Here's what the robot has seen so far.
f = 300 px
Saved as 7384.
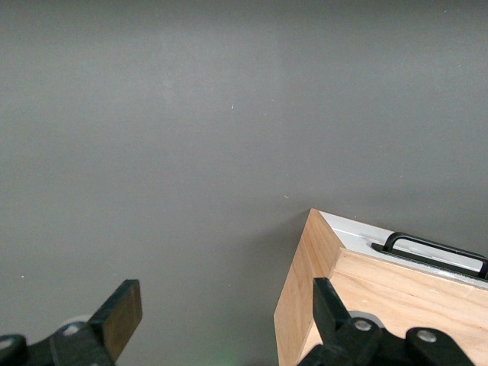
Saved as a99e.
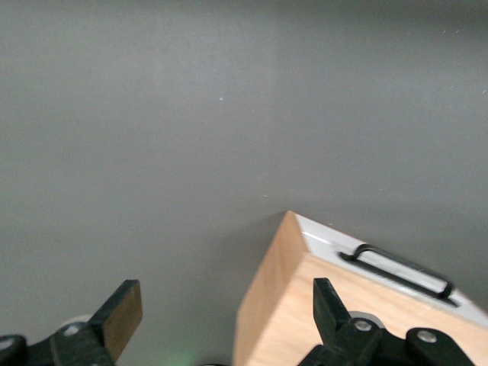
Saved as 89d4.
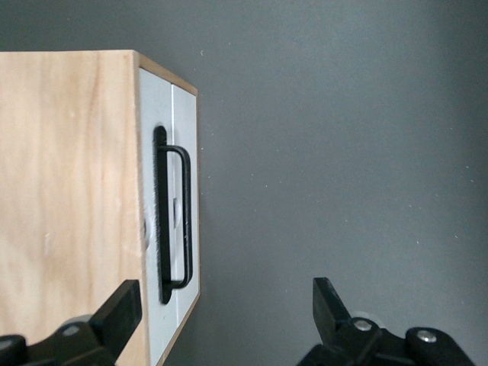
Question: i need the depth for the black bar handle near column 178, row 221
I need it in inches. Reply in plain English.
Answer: 14.4 inches or so.

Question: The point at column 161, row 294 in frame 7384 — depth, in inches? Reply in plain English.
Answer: Its depth is about 25.5 inches.

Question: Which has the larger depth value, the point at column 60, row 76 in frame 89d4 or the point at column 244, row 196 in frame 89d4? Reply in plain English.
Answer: I'd go with the point at column 244, row 196 in frame 89d4.

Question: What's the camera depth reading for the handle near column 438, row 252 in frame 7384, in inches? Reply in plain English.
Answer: 19.0 inches or so.

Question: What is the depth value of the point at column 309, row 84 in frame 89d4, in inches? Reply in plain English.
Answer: It's roughly 17.7 inches from the lens.

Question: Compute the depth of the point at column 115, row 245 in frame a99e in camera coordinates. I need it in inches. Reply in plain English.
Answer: I'd estimate 24.7 inches.

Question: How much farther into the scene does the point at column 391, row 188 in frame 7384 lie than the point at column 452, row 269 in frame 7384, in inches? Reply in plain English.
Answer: It's 5.5 inches farther away.

